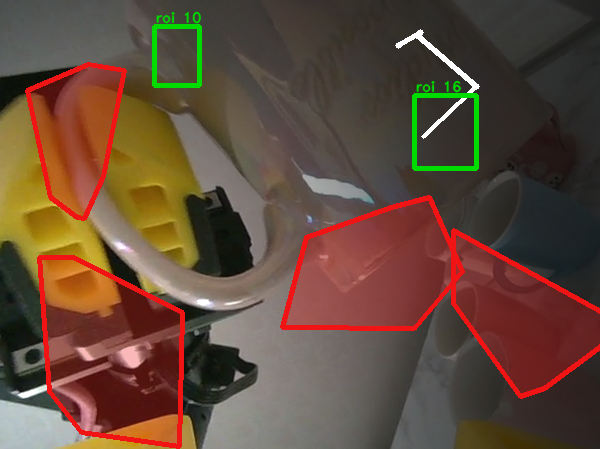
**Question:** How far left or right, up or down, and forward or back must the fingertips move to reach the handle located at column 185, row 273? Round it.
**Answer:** Left 4 centimeters, up 2 centimeters and forward 4 centimeters

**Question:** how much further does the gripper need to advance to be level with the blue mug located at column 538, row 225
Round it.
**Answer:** 34 centimeters

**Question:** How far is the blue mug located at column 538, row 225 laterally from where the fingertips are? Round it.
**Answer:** Right 19 centimeters

